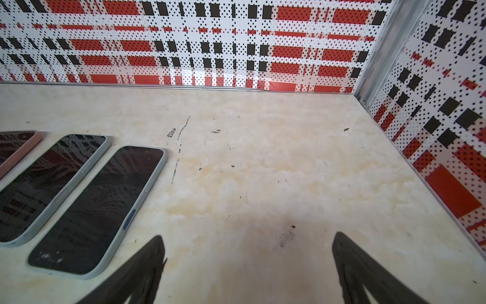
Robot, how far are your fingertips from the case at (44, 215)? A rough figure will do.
Distance is 0.24 m.
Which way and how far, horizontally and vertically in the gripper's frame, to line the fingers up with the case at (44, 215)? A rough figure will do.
The gripper should go 0.22 m left and 0.06 m down.
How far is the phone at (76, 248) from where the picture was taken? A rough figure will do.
Roughly 0.17 m.
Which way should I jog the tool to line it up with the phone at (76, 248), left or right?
That's left.
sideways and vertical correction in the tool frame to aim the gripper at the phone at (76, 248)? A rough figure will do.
You'd move 0.16 m left and 0.07 m down.
